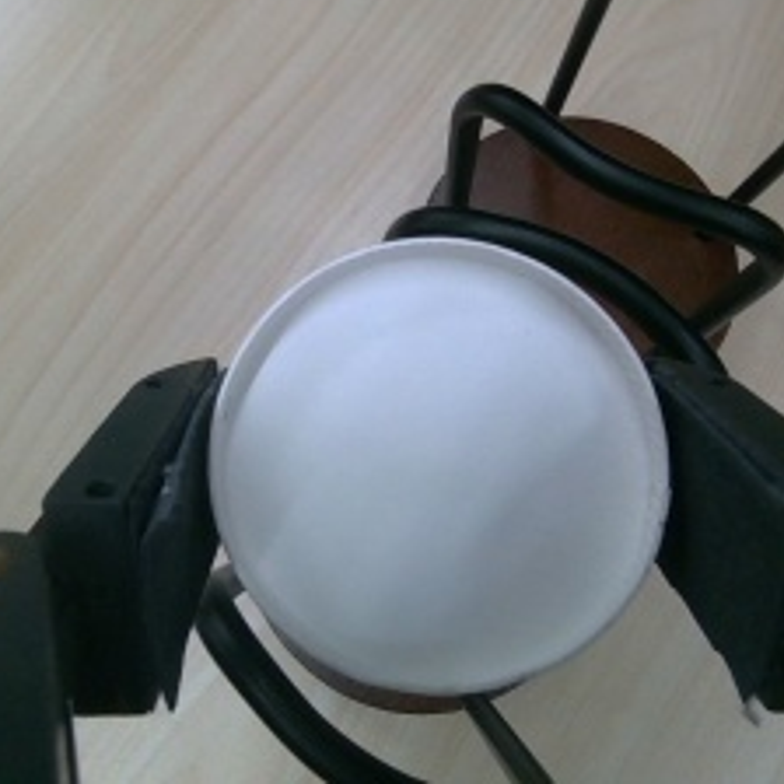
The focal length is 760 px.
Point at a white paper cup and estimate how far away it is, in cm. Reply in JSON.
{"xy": [435, 474], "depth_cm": 8.5}
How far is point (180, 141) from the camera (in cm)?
27.8
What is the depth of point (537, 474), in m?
0.085
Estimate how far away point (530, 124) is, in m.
0.135
